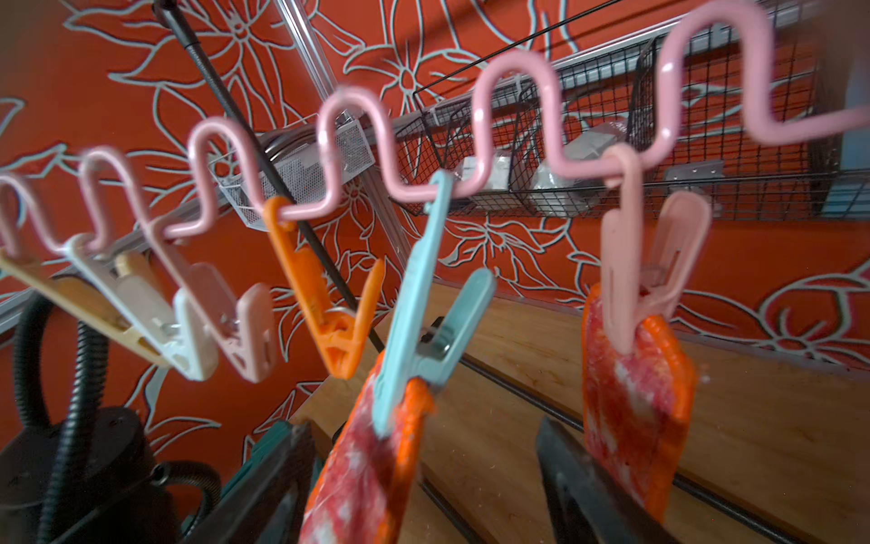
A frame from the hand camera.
Query: Do you need to move left to be aligned with the pink clothespin located at <687, 214>? Write 1 for yes and 0 for no.
Result: 0
Query: How far ahead of the fingertips is the pink clothespin located at <687, 214>, measured along the gripper's pointing direction?
Result: 6.2 cm ahead.
